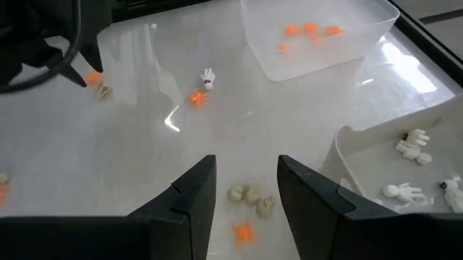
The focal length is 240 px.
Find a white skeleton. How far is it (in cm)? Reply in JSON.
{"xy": [207, 78], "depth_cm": 33.5}
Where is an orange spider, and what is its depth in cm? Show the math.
Location: (243, 230)
Edges: (235, 237), (254, 233)
Span in pixels = √((254 - 235)² + (237 - 233)²) = 19 px
Actual span ≈ 1.9 cm
Distance from the camera = focal length × actual span / span in pixels = 240 × 1.9 / 19 = 24.0 cm
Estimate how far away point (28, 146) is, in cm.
30.7
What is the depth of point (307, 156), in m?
0.28
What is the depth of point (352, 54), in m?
0.34
